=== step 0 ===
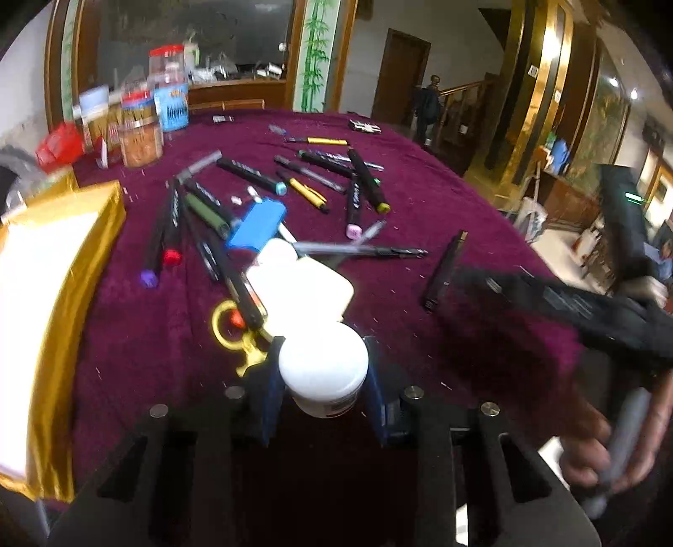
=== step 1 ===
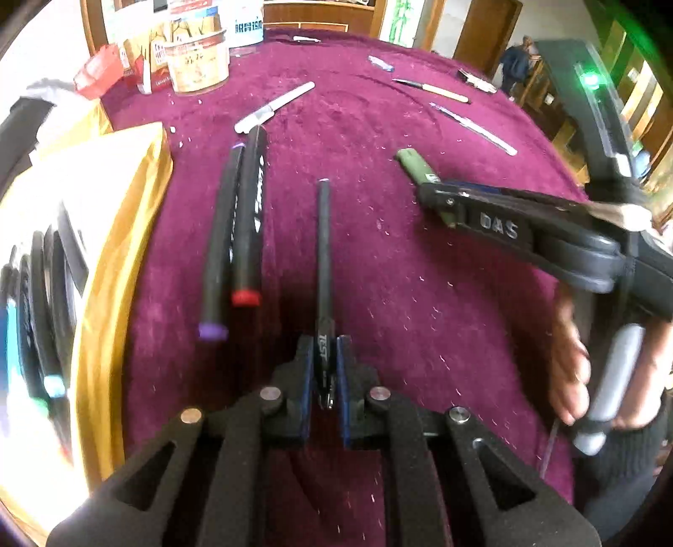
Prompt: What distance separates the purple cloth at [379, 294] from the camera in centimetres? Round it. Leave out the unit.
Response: 14

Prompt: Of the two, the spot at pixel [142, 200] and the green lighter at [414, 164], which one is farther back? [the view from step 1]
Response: green lighter at [414, 164]

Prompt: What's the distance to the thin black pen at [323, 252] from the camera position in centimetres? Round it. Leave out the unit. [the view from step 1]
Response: 15

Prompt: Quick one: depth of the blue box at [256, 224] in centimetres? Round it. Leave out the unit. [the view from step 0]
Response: 21

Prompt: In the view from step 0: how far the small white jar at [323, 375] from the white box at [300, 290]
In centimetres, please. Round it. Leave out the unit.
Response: 9

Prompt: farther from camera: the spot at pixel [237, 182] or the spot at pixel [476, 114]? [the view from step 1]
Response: spot at pixel [476, 114]

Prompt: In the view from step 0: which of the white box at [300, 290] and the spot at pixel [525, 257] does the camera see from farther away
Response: spot at pixel [525, 257]

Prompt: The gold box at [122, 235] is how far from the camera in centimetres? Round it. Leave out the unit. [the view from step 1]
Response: 11

